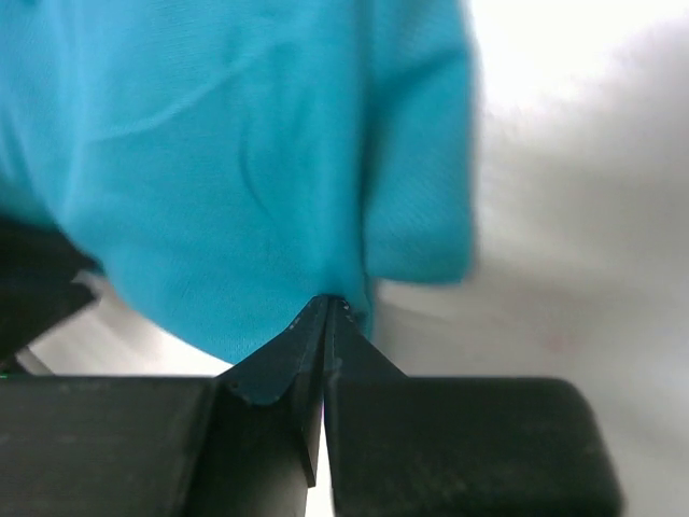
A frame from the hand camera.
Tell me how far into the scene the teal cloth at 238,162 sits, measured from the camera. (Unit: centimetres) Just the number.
15.4
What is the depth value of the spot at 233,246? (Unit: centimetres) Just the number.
17.0
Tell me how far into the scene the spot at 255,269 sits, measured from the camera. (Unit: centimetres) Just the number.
17.0
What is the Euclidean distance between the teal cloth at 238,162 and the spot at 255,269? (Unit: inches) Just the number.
1.7
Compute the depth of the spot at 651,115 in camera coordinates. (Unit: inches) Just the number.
3.4
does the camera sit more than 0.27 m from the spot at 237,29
no
